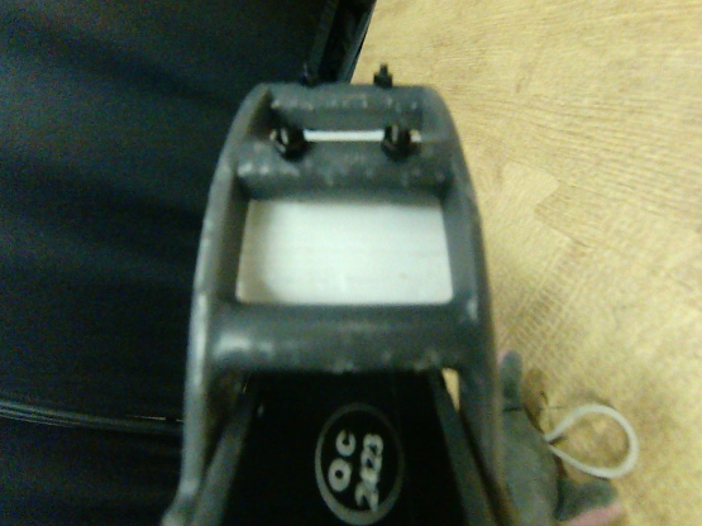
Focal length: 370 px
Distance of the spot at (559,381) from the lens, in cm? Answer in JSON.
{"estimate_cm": 16.1}
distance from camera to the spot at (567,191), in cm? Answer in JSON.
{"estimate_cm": 16.8}
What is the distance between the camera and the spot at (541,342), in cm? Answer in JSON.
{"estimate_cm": 17.1}
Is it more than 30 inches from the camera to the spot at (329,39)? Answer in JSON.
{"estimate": false}
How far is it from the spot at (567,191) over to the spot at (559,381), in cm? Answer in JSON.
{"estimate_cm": 8.3}
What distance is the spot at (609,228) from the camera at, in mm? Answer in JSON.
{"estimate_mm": 149}
